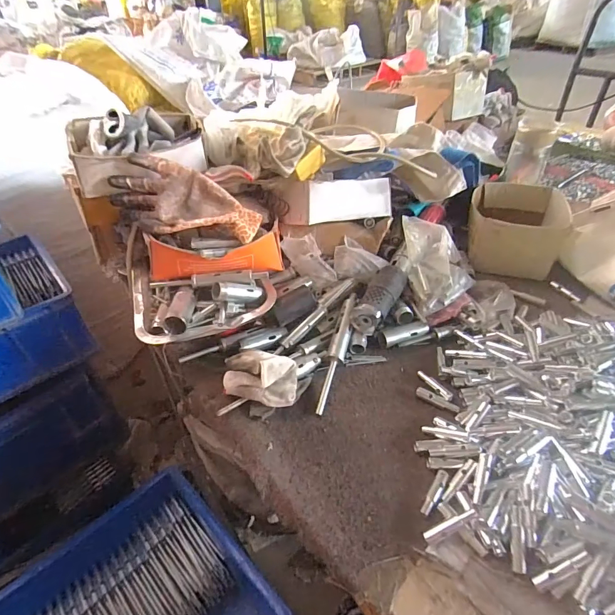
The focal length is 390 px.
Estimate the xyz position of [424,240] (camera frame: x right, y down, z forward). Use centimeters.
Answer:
(17.7, -10.2, 59.8)

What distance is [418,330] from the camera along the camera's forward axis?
0.54 metres

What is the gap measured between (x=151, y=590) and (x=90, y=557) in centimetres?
9.8

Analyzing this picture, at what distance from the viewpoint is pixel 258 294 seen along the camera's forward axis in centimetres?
53.3

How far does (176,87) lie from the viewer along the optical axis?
2.19m

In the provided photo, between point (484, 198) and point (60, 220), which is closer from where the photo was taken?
point (484, 198)

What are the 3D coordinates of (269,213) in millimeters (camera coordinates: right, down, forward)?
(-60, -150, 626)

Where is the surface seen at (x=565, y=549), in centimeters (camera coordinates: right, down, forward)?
(21.2, 20.0, 32.5)

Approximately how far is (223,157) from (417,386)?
45.8cm

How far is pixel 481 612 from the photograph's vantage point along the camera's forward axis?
31.0 centimetres

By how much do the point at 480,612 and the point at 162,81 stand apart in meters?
2.57

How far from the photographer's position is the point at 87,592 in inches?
21.14

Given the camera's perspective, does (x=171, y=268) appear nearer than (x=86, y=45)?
Yes

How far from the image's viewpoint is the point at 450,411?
1.501 ft

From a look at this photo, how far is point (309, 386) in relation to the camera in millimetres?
481

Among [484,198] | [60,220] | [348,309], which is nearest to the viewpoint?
[348,309]

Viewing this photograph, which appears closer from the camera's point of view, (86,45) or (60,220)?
(60,220)

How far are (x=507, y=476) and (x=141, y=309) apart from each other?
0.47 metres

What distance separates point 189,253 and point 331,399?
0.26 m

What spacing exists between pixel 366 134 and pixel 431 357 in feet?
1.23

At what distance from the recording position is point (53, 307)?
0.66 metres

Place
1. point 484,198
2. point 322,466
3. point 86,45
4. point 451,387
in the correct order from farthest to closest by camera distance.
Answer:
1. point 86,45
2. point 484,198
3. point 451,387
4. point 322,466

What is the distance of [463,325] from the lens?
0.55 meters
